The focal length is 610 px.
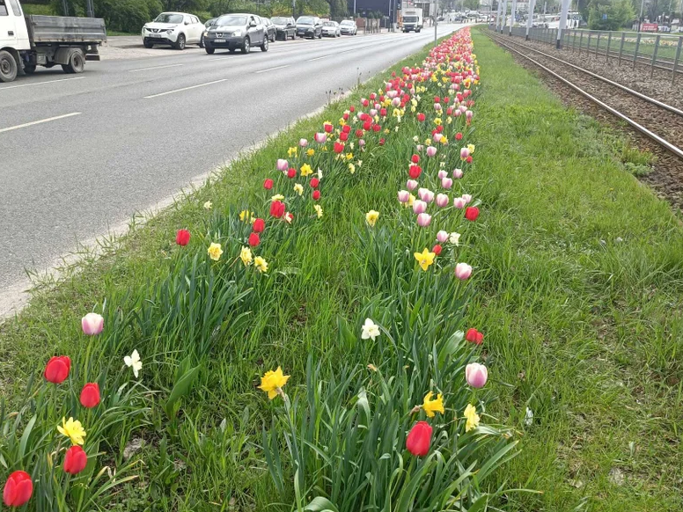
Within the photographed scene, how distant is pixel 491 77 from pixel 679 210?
10.7 meters

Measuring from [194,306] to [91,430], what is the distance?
30.2 inches

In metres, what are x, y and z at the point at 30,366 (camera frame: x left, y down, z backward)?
(1.31, 0.47, -2.60)

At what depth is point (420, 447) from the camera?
4.73ft

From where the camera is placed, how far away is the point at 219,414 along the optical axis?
2.31m

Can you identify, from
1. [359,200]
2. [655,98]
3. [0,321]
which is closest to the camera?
[0,321]

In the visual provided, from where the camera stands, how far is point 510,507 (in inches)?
74.7

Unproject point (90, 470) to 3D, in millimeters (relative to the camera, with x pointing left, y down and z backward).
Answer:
(713, 609, -1735)

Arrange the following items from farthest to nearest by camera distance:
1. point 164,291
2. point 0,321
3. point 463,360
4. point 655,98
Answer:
point 655,98 > point 0,321 > point 164,291 > point 463,360

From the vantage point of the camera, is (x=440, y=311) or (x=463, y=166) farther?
(x=463, y=166)

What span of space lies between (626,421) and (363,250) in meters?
1.59

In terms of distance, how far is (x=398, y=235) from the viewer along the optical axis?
343 centimetres

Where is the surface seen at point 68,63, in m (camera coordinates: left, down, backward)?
(7.21, -5.07, -16.42)

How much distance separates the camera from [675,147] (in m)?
8.83

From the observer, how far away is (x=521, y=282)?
11.7 feet

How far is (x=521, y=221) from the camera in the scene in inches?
184

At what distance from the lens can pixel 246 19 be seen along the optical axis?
2876 centimetres

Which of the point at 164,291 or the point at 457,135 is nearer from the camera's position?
the point at 164,291

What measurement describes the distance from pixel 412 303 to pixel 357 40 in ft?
156

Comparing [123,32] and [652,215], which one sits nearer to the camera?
[652,215]

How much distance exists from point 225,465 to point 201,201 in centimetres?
328

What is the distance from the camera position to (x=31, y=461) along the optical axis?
1678 millimetres

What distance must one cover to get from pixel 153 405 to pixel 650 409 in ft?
6.57
